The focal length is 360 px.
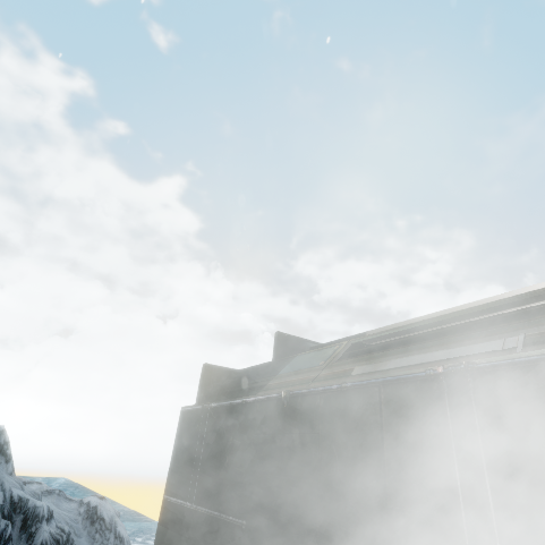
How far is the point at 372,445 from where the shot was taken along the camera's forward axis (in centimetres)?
355

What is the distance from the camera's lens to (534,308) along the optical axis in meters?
4.13

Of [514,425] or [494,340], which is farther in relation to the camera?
[494,340]

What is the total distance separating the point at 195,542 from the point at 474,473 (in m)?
4.58

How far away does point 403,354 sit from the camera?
4.26 metres

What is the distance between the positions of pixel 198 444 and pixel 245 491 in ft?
5.78

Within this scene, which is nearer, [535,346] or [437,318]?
[535,346]

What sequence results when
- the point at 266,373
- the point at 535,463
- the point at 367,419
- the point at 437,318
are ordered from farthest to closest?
the point at 266,373 → the point at 437,318 → the point at 367,419 → the point at 535,463

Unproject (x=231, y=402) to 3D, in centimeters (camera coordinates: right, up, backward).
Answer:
(-62, -206, -606)

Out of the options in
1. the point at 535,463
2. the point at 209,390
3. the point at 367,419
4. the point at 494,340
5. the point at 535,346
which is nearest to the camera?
the point at 535,463

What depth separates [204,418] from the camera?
6686 mm

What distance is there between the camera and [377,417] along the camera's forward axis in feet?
11.8

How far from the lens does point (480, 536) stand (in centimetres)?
259

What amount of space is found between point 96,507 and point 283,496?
9.55 meters

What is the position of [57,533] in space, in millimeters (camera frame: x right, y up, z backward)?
(-4703, -5706, -8898)

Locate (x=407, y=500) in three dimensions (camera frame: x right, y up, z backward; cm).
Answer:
(112, -186, -311)

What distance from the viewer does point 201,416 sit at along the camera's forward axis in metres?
6.83

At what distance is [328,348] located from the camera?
6.18m

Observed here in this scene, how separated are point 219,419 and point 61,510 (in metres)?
8.35

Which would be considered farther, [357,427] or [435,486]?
[357,427]

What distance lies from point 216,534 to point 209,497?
0.53 meters

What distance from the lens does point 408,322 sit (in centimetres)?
739

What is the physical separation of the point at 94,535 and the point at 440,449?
11.2 metres
